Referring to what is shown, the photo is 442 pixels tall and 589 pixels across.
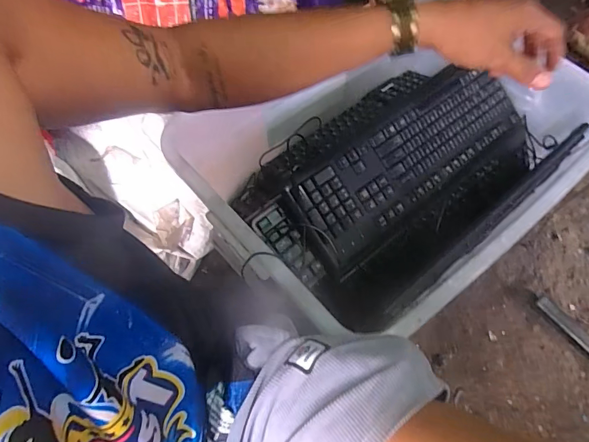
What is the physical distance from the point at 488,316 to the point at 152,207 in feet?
2.305

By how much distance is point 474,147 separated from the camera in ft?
2.131

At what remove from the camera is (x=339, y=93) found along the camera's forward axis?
30.38 inches

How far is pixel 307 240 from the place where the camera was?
1.907 ft

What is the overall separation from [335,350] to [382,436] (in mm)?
82

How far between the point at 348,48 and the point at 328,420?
318 millimetres

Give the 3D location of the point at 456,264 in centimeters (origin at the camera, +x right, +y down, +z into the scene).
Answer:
(19.3, 5.2, 47.7)

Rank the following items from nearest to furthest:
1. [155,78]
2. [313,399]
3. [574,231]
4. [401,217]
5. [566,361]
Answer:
[155,78] < [313,399] < [401,217] < [566,361] < [574,231]

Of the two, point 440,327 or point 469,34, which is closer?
point 469,34

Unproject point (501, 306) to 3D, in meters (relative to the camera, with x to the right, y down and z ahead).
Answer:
(0.412, 0.170, 0.794)

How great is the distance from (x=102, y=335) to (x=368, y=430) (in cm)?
19.9

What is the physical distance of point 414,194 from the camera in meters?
0.606

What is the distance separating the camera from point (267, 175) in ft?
2.345

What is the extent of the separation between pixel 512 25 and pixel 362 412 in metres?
0.348

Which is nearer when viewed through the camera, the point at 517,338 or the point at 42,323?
the point at 42,323

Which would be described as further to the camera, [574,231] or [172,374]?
[574,231]

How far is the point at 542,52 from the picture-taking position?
354 mm

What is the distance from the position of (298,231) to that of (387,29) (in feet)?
1.009

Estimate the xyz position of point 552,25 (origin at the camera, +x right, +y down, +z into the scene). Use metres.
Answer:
(0.225, -0.170, 0.348)

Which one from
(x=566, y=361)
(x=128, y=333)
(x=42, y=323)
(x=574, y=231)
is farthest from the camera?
(x=574, y=231)

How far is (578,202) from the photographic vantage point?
35.42 inches

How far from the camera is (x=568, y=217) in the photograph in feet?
2.934

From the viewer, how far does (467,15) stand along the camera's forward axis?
34.7 cm
